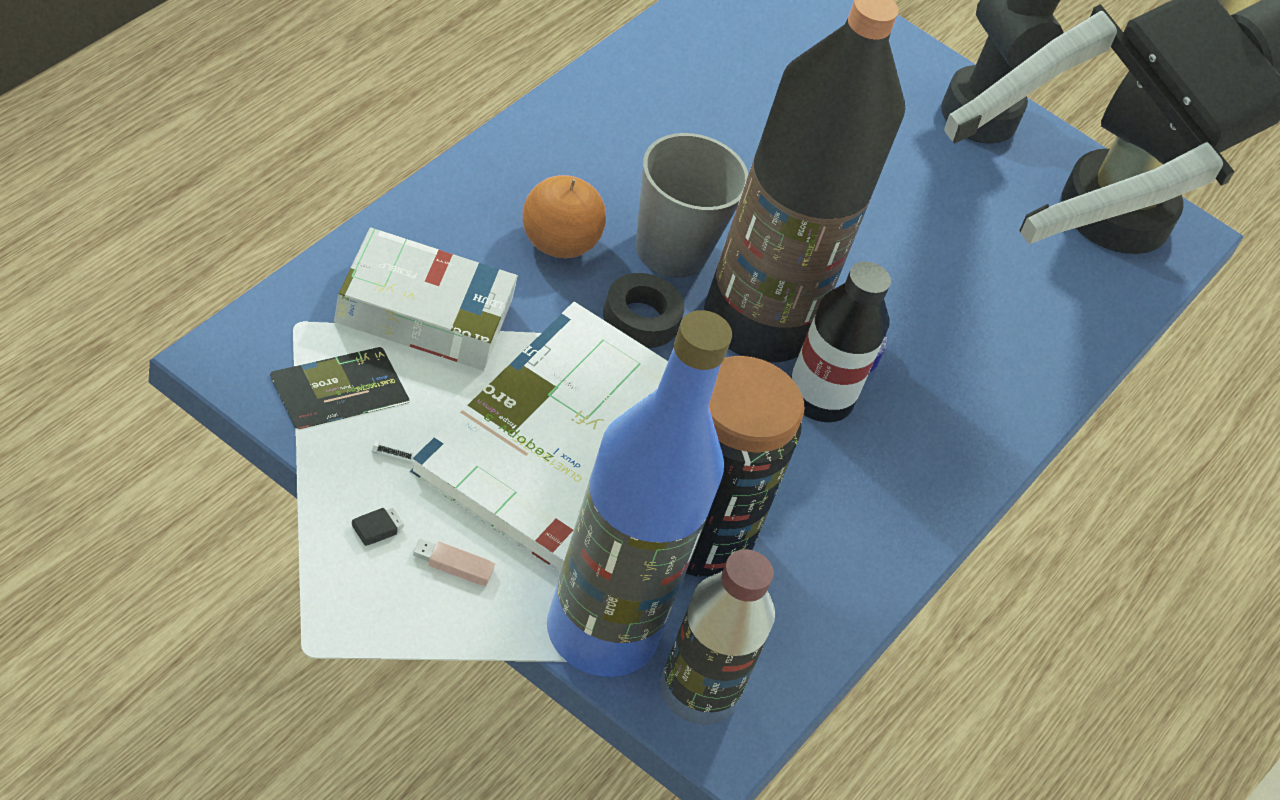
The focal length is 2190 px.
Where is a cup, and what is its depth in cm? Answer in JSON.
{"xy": [692, 181], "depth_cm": 169.1}
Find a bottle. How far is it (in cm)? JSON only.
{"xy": [720, 640], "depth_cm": 135.9}
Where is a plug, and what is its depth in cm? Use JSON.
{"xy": [455, 561], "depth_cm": 146.0}
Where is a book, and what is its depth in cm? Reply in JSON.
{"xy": [540, 431], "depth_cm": 153.8}
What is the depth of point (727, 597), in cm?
135.0
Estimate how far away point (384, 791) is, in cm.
220.9
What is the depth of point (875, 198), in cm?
179.3
